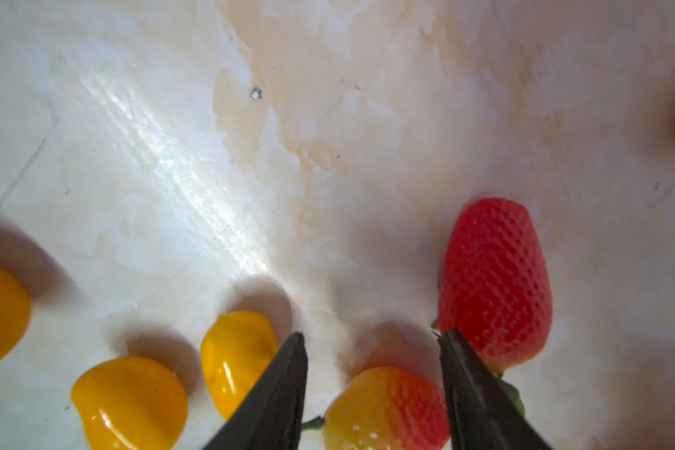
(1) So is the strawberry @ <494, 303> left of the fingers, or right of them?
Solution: Right.
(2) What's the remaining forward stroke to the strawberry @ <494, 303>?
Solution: 0.7 centimeters.
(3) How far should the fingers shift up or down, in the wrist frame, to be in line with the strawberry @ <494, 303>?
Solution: Up by 1.3 centimeters.
